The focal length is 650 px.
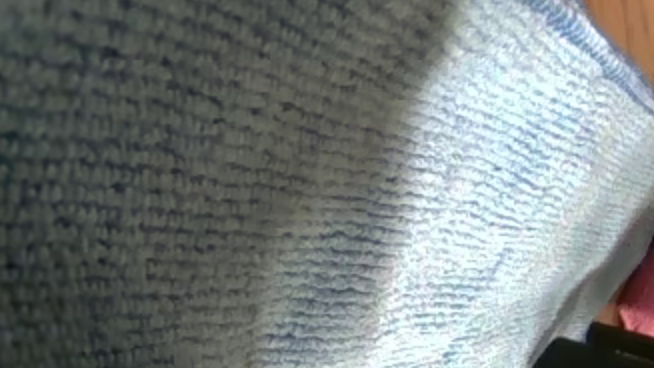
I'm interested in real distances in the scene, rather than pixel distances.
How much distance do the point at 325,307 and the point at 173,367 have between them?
34 millimetres

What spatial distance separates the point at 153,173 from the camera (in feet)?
0.226

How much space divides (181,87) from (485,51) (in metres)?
0.066

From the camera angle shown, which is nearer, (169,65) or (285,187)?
(169,65)

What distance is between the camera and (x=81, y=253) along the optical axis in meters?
0.064

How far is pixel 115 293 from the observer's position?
7.0cm

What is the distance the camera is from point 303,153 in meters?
0.090

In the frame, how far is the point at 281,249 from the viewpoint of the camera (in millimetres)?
93

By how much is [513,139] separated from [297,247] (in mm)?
65

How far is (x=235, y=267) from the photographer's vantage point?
0.281ft

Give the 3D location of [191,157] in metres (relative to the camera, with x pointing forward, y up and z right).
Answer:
(0.073, 0.003, -0.016)

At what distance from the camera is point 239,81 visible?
0.075 meters

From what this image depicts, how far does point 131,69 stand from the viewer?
0.207ft

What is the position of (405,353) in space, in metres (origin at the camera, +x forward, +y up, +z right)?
(0.140, -0.036, 0.016)

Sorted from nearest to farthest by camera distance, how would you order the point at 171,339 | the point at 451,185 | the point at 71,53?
the point at 71,53 < the point at 171,339 < the point at 451,185

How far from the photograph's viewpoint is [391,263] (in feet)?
0.398

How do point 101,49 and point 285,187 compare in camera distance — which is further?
point 285,187

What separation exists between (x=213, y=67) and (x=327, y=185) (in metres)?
0.032

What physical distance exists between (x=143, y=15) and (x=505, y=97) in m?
0.086

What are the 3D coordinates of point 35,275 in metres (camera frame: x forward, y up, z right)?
(0.061, -0.009, -0.029)

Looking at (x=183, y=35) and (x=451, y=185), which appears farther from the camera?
(x=451, y=185)

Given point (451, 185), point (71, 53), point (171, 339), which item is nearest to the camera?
point (71, 53)

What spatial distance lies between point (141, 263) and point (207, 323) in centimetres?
1.7
